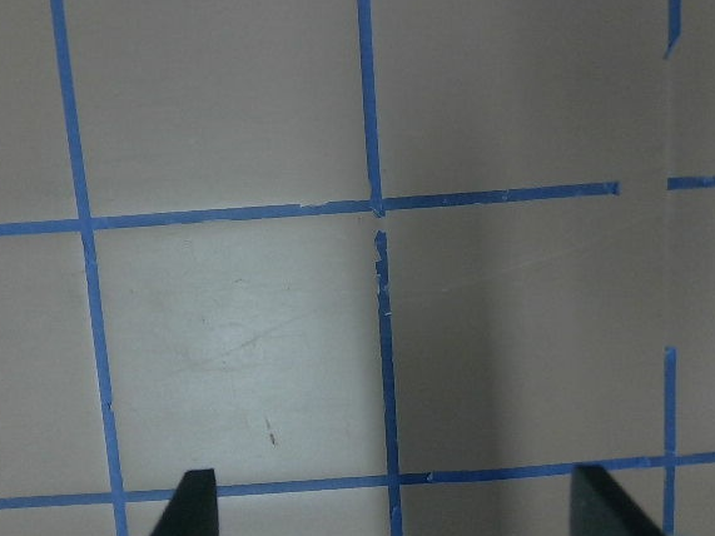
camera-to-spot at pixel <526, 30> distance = 459 mm
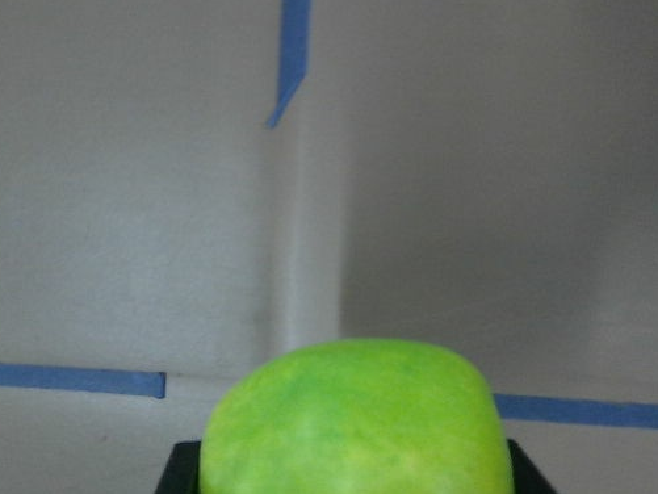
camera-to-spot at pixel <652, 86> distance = 207 mm
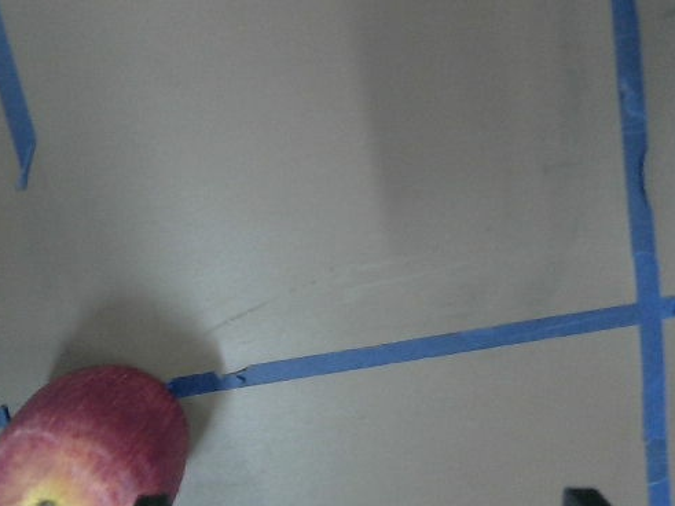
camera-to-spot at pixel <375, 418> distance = 286 mm
